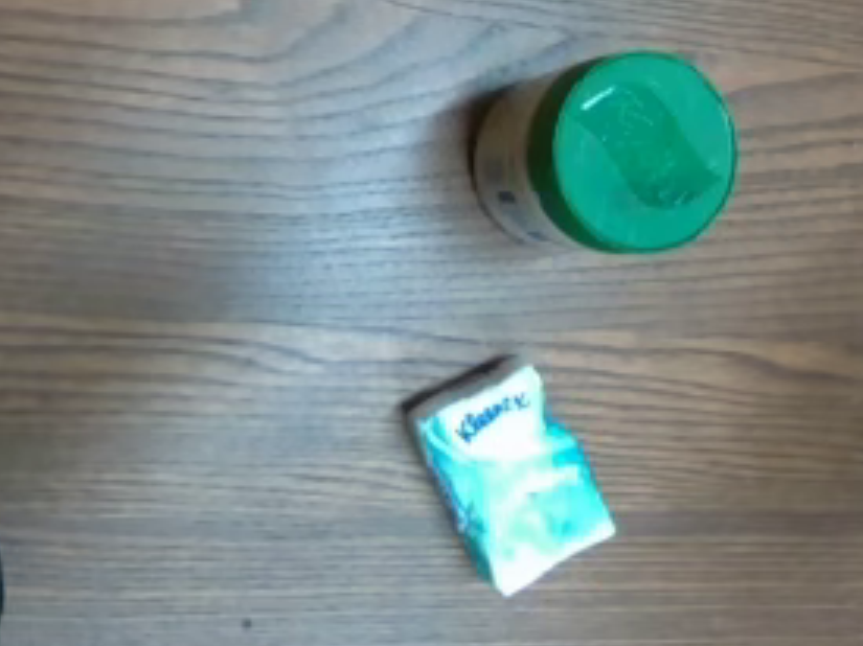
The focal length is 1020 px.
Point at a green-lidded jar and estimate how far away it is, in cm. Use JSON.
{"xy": [610, 139], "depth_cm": 32.1}
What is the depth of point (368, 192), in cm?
38.7
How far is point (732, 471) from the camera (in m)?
0.429
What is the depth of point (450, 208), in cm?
39.6
